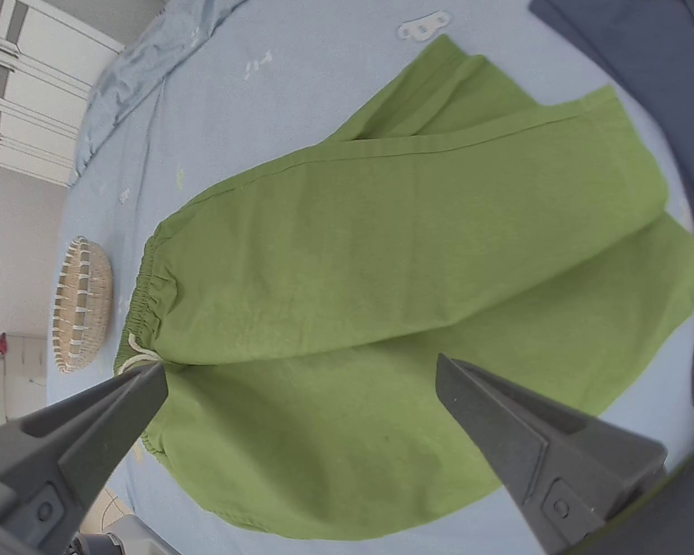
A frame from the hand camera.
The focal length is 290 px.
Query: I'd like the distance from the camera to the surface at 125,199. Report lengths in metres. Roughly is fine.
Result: It's roughly 0.47 m from the lens.
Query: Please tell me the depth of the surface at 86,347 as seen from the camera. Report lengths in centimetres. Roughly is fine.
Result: Maybe 36 cm.
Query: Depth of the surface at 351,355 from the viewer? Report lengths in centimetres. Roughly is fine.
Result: 20 cm or so.
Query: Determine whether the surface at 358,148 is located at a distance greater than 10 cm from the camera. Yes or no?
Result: yes
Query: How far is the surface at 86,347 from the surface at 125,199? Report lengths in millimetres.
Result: About 302 mm apart.
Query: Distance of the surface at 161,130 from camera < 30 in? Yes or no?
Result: yes
